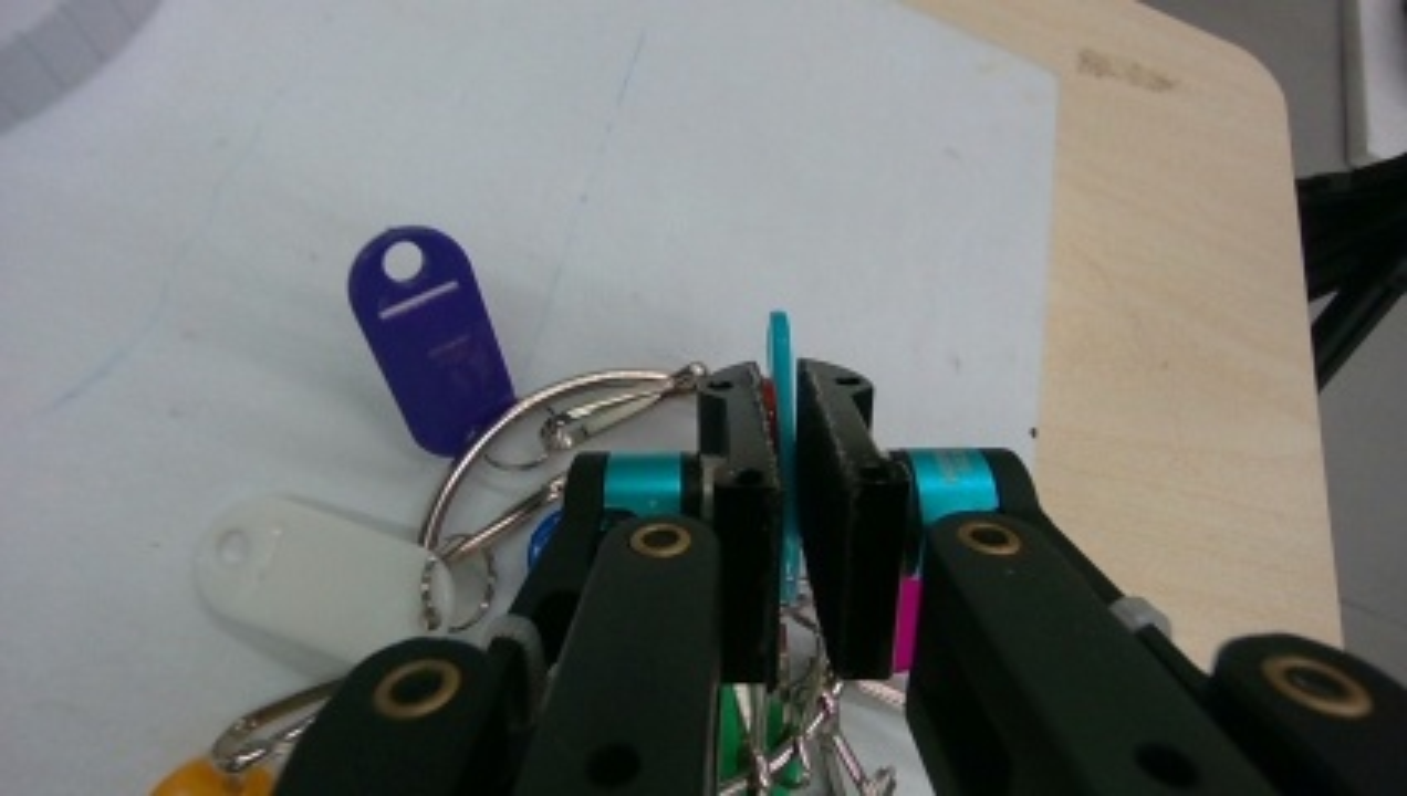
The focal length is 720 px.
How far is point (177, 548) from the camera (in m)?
0.13
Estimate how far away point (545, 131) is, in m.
0.18
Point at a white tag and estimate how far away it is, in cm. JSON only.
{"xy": [306, 572], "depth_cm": 12.8}
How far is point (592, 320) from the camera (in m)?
0.16
